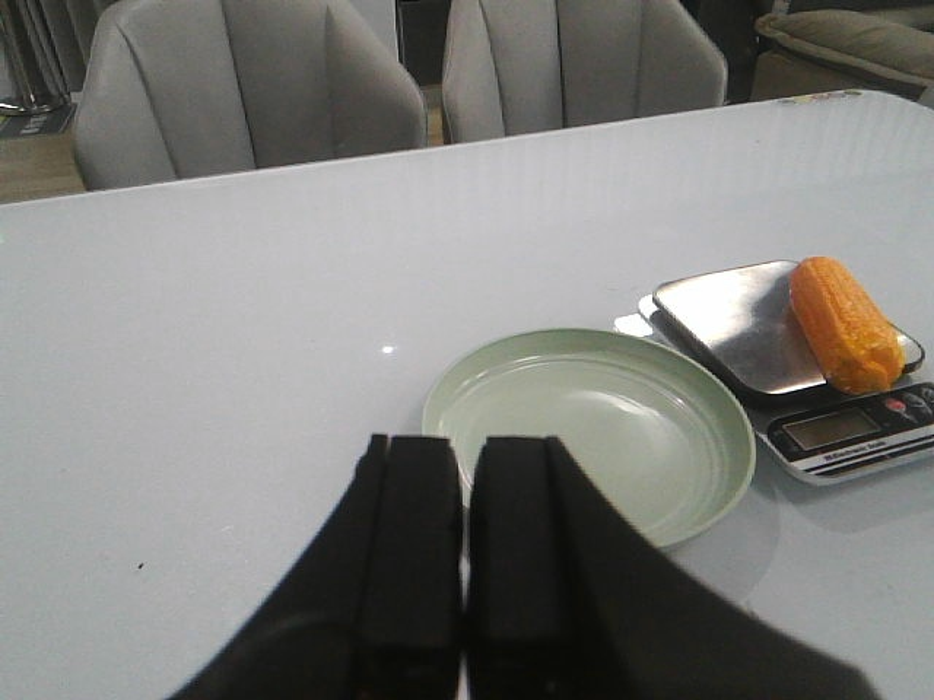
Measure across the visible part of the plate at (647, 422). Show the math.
Real size ~ 19.7 cm
Edges: (431, 392), (754, 466)
Size in pixels = sqrt((754 - 431)**2 + (466 - 392)**2) = 331 px
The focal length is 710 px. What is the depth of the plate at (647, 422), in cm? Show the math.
Depth = focal length * real size / size in pixels = 710 * 19.7 / 331 = 42.3 cm
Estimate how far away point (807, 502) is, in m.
0.417
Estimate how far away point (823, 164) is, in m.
0.845
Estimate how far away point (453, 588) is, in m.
0.079
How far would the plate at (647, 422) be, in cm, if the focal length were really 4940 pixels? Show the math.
Depth = focal length * real size / size in pixels = 4940 * 19.7 / 331 = 294.0 cm
